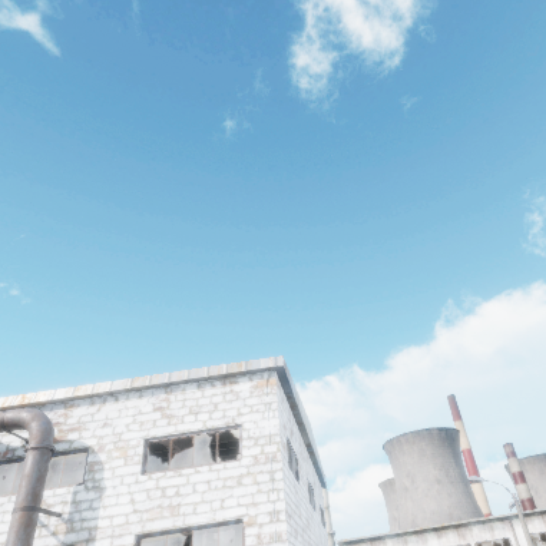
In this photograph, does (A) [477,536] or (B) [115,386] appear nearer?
(B) [115,386]

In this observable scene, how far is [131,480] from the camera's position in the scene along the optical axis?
13.2 meters

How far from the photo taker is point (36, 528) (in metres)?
12.9

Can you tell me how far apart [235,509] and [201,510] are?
0.93 metres

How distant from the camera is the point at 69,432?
14444 mm

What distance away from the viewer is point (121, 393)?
14.9 m

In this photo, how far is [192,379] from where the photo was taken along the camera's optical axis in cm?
1446

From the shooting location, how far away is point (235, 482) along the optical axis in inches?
496

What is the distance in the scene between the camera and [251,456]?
12.9 meters

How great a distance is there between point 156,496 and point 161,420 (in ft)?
7.02

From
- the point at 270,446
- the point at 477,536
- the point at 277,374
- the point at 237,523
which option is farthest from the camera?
the point at 477,536

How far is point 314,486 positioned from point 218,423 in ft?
39.2

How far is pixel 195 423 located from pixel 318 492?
588 inches

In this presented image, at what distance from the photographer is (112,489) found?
43.2ft

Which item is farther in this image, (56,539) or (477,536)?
(477,536)

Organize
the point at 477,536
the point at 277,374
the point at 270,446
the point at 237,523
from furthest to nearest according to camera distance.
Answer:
the point at 477,536, the point at 277,374, the point at 270,446, the point at 237,523

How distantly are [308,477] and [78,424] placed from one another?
35.0 feet

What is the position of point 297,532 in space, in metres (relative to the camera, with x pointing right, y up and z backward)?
(0.83, -8.05, -13.64)

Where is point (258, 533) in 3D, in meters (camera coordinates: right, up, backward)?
(-0.29, -6.88, -11.72)

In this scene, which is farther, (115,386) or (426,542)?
(426,542)

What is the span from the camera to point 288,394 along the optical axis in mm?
16051

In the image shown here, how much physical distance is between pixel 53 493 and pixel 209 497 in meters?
4.47

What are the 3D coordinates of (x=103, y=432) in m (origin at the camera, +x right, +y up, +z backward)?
(-4.92, -4.90, -14.23)
